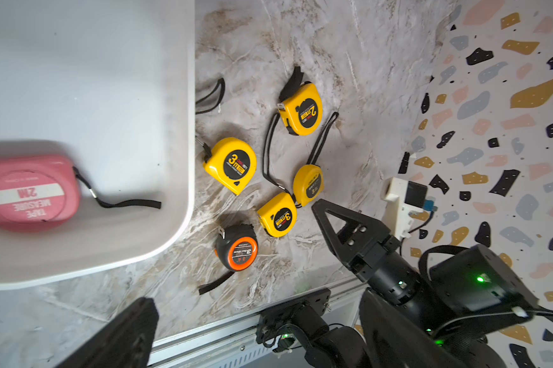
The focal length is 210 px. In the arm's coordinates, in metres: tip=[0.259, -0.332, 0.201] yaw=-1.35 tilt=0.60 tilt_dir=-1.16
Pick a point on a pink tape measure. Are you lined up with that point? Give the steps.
Pink tape measure: at (26, 190)
Spot straight below the gripper: (180, 201)
Error right in the image ≈ -0.104 m
Error up in the image ≈ 0.021 m
Image right, in the arm's axes = (cos(yaw), sin(yaw)) = (cos(-1.35), sin(-1.35)) = (0.219, -0.976)
Image up, in the arm's axes = (-sin(yaw), cos(yaw)) = (0.976, 0.219)
Move = error right × image right + error up × image up = -0.104 × (0.219, -0.976) + 0.021 × (0.976, 0.219) = (-0.002, 0.106) m
Target = tip + move = (0.259, -0.332) + (-0.002, 0.106) = (0.257, -0.226) m
Length of the move = √((-0.002)² + 0.106²) = 0.106 m
Lined up (within 0.02 m)? 0.106 ≥ 0.02, so no
